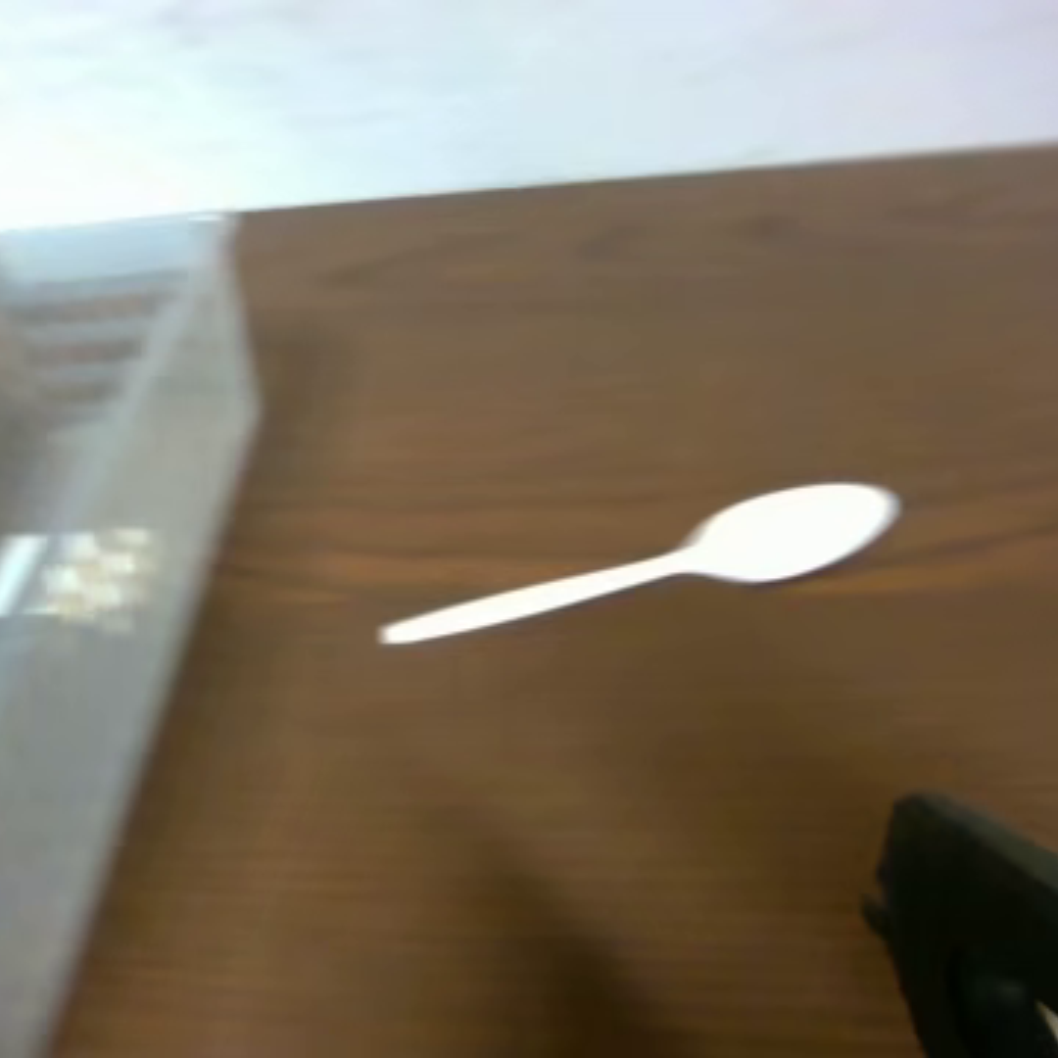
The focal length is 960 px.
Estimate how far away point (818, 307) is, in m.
0.434
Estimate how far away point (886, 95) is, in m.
0.511
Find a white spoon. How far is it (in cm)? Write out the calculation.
Location: (792, 530)
Opposite edges: (380, 635), (896, 506)
Span in pixels = sqrt((896 - 380)^2 + (635 - 506)^2) = 532 px
Physical span ≈ 18.5 cm
Depth = focal length * physical span / span in pixels = 960 * 18.5 / 532 = 33.4 cm
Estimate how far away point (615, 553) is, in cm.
33.4
